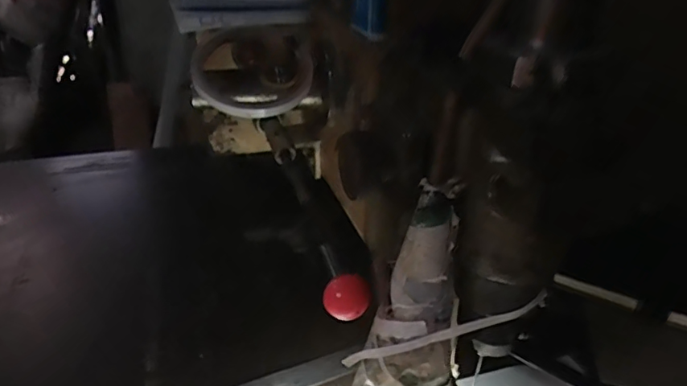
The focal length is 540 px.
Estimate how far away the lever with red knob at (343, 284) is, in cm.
43.5
